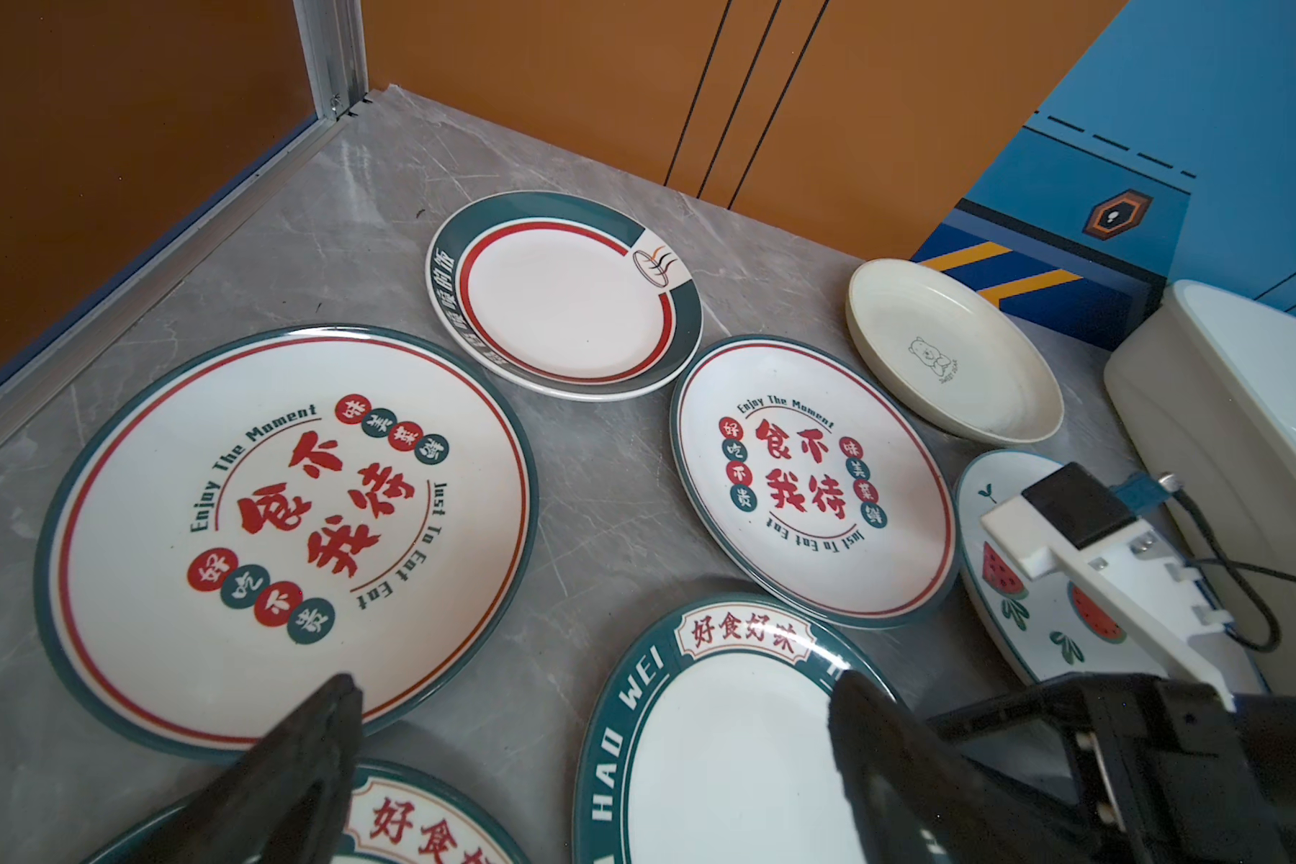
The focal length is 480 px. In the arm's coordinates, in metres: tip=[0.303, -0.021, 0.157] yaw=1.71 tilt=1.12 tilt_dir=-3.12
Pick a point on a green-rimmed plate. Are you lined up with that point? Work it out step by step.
Green-rimmed plate: pixel (410, 823)
Where the gripper would land if it went straight down: (505, 764)
Offset right in the picture ≈ -0.034 m
Offset up in the picture ≈ -0.018 m
Picture right, in the arm's axes = (cos(yaw), sin(yaw)) = (cos(1.71), sin(1.71)) = (-0.139, 0.990)
Picture up, in the arm's axes = (-sin(yaw), cos(yaw)) = (-0.990, -0.139)
Move = offset right × picture right + offset up × picture up = -0.034 × (-0.139, 0.990) + (-0.018) × (-0.990, -0.139) = (0.023, -0.031) m
Goal = tip + move = (0.303, -0.021) + (0.023, -0.031) = (0.326, -0.052) m
Length of the move = √(0.023² + (-0.031)²) = 0.039 m
Lined up (within 0.02 m)? 0.039 ≥ 0.02, so no
